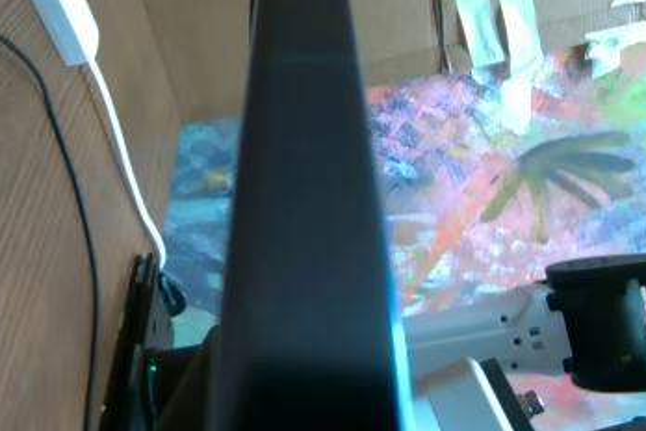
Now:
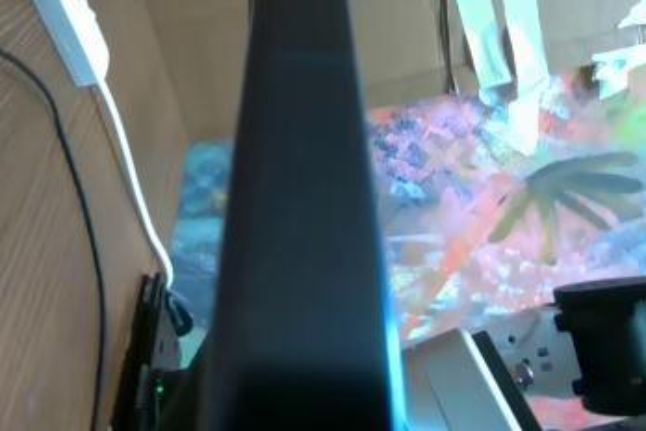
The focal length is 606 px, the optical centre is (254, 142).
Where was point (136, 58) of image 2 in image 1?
[127, 37]
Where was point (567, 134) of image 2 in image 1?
[559, 114]
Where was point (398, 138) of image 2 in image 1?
[391, 118]
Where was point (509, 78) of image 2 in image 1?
[502, 58]
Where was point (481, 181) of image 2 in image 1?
[474, 160]
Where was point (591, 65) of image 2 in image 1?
[584, 44]
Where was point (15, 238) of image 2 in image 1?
[5, 219]
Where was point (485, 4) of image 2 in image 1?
out of view
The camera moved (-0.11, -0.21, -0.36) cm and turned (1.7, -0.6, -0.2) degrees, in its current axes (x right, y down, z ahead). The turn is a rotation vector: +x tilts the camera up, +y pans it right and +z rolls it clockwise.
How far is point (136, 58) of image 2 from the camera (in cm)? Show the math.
Same point in image 1: (127, 37)
Lens distortion: small
With the camera's turn undone = (127, 37) rotated by (-1.7, 0.6, 0.2) degrees = (135, 55)
Parallax in y = 55 − 58 = -3 px, too small to triangulate
Estimated depth ≈ 78.9 cm
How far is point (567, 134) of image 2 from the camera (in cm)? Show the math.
Same point in image 1: (559, 114)
Lens distortion: small
With the camera's turn undone = (559, 114) rotated by (-1.7, 0.6, 0.2) degrees = (567, 133)
Parallax in y = 133 − 134 = -1 px, too small to triangulate
Estimated depth ≈ 104.4 cm
